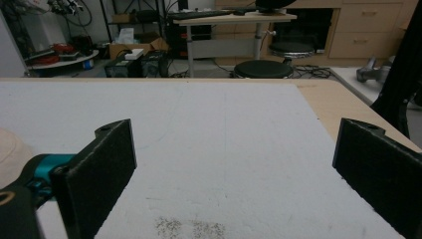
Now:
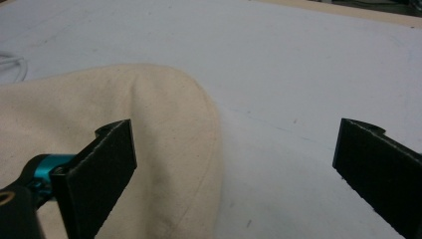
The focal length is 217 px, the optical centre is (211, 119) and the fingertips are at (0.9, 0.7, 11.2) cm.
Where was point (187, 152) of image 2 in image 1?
out of view
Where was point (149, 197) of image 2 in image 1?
out of view
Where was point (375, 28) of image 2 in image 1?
[167, 85]
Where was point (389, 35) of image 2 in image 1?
[174, 87]
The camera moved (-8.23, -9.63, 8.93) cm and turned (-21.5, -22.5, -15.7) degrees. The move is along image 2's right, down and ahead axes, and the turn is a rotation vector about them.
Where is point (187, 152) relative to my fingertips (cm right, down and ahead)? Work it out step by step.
In image 1: out of view, so can't triangulate
Depth by eye ≈ 14.9 cm
Right of the camera = (x - centre x) · depth / focal length = (187 - 211) · 14.9 / 217 = -1.6 cm
Down from the camera = (y - centre y) · depth / focal length = (152 - 119) · 14.9 / 217 = 2.3 cm
Offset = (right, down, depth) - fingertips = (-1.6, 2.3, 14.9) - (0.9, 0.7, 11.2) = (-2.5, 1.6, 3.7) cm
Between the fingers? no
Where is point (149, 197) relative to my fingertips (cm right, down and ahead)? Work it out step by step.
In image 1: out of view, so can't triangulate
Depth by eye ≈ 14.0 cm
Right of the camera = (x - centre x) · depth / focal length = (149 - 211) · 14.0 / 217 = -4.0 cm
Down from the camera = (y - centre y) · depth / focal length = (197 - 119) · 14.0 / 217 = 5.0 cm
Offset = (right, down, depth) - fingertips = (-4.0, 5.0, 14.0) - (0.9, 0.7, 11.2) = (-4.9, 4.3, 2.8) cm
Between the fingers? no
